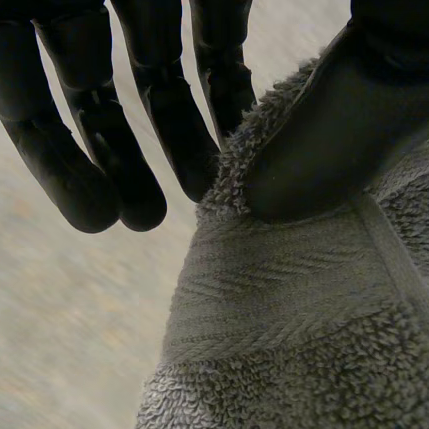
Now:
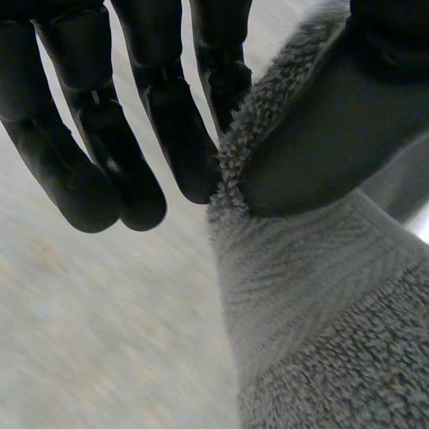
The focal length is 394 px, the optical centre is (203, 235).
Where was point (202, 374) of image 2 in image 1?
[155, 305]
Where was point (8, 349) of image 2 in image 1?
out of view
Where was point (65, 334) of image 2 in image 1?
[40, 273]
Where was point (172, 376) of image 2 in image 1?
[130, 307]
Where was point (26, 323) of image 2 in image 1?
[6, 264]
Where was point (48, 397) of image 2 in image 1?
[28, 323]
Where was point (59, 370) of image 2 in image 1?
[36, 302]
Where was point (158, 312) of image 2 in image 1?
[117, 255]
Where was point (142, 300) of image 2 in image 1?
[104, 246]
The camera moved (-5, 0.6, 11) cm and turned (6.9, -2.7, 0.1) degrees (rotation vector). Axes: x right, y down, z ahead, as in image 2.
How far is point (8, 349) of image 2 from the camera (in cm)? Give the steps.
Match in image 1: out of view, so can't triangulate
Depth ≈ 50.1 cm
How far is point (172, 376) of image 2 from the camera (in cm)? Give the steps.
Match in image 1: (130, 307)
Lens distortion: small
With the camera's turn undone = (130, 307) rotated by (-6.9, 2.7, -0.1) degrees = (147, 357)
Parallax in x = 147 - 172 = -25 px
Pixels from centre = 147 - 203 = -56 px
Depth = (focal length · move right - pixels from centre · move ahead) / parallax = (394 · (-5) - (-56) · 11) / (-25) = (-1970 - (-616)) / (-25) = -1354 / (-25) = 54.2 cm
